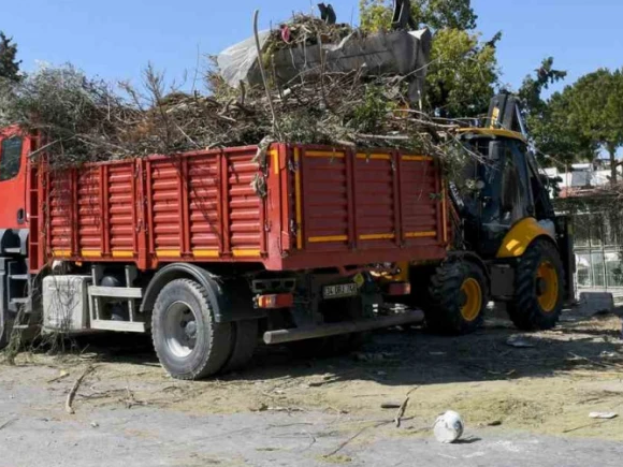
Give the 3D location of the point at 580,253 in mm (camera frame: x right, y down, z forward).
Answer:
(5625, 433, 18715)

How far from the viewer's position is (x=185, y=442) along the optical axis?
6.77 metres

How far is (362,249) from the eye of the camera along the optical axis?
9.02 metres

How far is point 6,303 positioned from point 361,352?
4.33m

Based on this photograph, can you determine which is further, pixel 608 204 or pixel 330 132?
pixel 608 204

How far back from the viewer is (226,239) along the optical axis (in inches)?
346

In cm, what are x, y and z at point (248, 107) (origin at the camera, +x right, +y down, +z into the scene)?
(-61, -123, 904)

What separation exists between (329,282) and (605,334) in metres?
4.45

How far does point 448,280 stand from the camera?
11.1 metres

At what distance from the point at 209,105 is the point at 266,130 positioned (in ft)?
2.78

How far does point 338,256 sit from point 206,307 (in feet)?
4.45

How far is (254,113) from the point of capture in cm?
903

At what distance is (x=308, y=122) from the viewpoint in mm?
8737

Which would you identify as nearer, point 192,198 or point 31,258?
point 192,198

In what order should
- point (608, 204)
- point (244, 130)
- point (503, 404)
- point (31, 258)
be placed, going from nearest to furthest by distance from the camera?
point (503, 404), point (244, 130), point (31, 258), point (608, 204)

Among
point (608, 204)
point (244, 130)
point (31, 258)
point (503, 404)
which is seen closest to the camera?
point (503, 404)

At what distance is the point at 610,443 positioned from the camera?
613cm

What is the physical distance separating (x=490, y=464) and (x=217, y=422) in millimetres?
2552

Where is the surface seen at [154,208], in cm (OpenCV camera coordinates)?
(-159, -25, 953)

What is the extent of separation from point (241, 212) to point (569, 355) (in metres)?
4.10

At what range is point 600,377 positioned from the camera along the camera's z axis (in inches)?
344

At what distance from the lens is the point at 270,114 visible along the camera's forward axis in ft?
29.1
